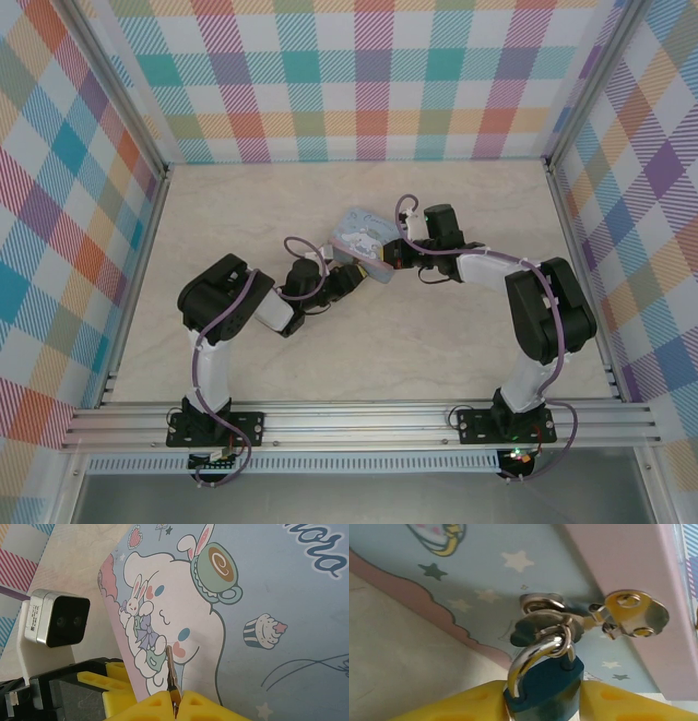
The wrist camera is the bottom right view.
Operator: depth of the padlock at (547, 692)
Robot: Approximately 0.080m.
